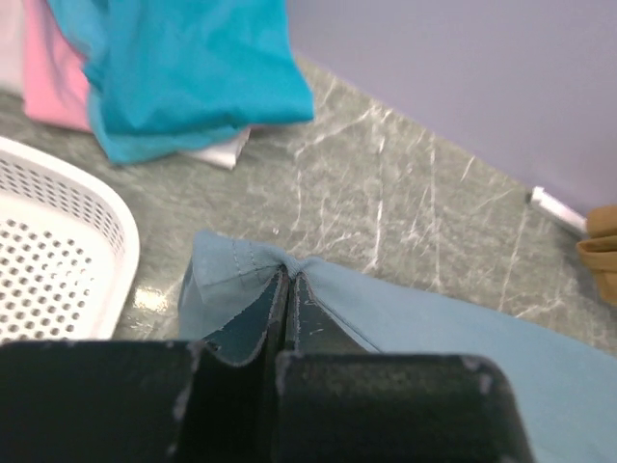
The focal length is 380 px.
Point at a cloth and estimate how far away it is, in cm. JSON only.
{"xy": [185, 72], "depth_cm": 36.5}
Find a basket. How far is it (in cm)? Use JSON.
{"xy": [69, 236], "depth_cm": 37.3}
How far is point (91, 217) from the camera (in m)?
0.361
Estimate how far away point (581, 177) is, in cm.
64.9
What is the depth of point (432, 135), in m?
0.631
